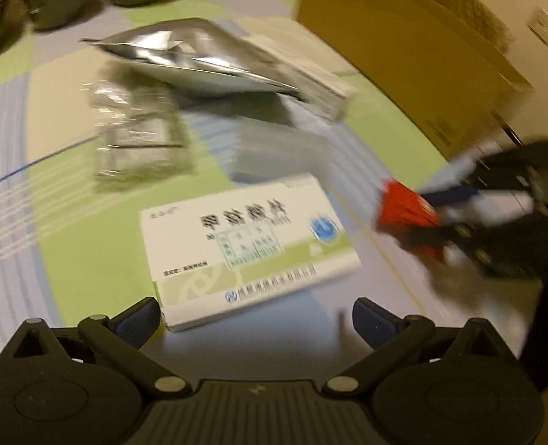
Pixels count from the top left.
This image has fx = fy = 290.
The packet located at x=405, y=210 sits 8.4 inches from the camera.
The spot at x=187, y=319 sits 5.8 inches from the camera.
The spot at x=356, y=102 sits 13.1 inches from the camera.
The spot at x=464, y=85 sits 9.3 inches from the camera.
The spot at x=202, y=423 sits 1.8 inches from the camera.
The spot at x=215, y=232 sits 6.9 inches from the camera.
